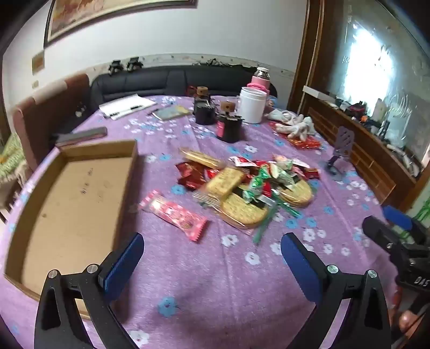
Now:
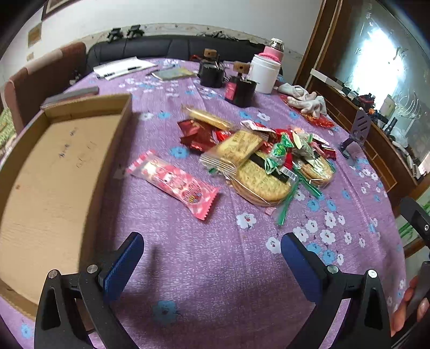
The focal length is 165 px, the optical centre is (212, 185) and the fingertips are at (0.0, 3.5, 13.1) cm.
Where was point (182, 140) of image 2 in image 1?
[179, 181]
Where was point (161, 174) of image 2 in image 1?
[164, 209]
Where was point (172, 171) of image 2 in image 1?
[171, 206]
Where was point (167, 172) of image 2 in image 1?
[168, 207]
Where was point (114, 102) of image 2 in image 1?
[122, 146]
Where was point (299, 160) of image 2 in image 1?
[278, 187]
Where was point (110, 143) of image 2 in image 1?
[125, 184]
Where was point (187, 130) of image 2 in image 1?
[183, 171]
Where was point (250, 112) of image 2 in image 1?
[239, 147]
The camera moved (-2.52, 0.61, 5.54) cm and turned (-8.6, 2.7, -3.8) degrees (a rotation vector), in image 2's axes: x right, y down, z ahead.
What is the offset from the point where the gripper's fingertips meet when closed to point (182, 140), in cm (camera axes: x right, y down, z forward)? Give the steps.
In image 1: (179, 181)
Lens distortion: too large to triangulate
Depth by eye: about 18.4 cm
Right of the camera: about -3.5 cm
Down from the camera: about -5.1 cm
Offset = (right, down, depth) - fingertips = (-3.5, -5.1, 18.4) - (0.0, 3.5, 13.1) = (-3.5, -8.6, 5.3) cm
Would closing now pinch that exact spot? no
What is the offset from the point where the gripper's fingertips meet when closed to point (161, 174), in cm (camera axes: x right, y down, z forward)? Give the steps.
In image 1: (164, 209)
Lens distortion: small
Without the rotation = (164, 209) rotated by (8.6, -2.7, 3.8) degrees = (155, 181)
Disparity in y = 181 - 174 = 7 px, too small to triangulate
Depth by eye: about 15.2 cm
Right of the camera = (x - centre x) * depth / focal length = (161 - 212) * 15.2 / 165 = -4.7 cm
Down from the camera = (y - centre y) * depth / focal length = (174 - 185) * 15.2 / 165 = -1.0 cm
Offset = (right, down, depth) - fingertips = (-4.7, -1.0, 15.2) - (0.0, 3.5, 13.1) = (-4.7, -4.5, 2.1) cm
Would closing now pinch that exact spot? no
